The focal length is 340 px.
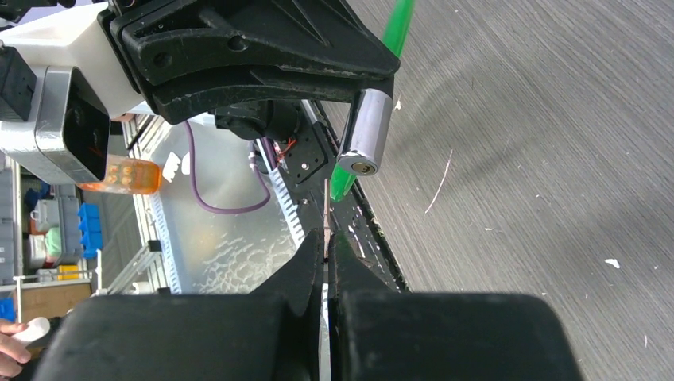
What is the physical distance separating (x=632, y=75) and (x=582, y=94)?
1.46 inches

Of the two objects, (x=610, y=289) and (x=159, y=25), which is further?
(x=610, y=289)

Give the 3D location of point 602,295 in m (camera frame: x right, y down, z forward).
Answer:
(0.239, 0.089, 0.301)

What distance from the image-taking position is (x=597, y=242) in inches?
12.07

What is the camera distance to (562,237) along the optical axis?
1.059ft

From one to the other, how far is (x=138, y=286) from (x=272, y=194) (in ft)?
1.668

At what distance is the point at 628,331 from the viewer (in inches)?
11.35

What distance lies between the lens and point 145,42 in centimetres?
13.3

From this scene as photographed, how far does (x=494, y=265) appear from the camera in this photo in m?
0.357

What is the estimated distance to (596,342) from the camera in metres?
0.300

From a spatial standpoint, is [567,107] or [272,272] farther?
[272,272]

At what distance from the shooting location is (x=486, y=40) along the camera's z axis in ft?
1.255

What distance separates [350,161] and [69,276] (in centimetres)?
384.6

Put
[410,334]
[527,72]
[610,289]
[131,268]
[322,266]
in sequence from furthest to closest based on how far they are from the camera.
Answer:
[131,268]
[527,72]
[610,289]
[322,266]
[410,334]

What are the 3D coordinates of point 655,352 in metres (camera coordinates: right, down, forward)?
(0.262, 0.128, 0.278)

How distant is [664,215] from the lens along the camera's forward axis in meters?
0.282

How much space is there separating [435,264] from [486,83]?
0.691ft

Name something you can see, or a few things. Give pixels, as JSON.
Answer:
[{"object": "thin metal key", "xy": [327, 211]}]
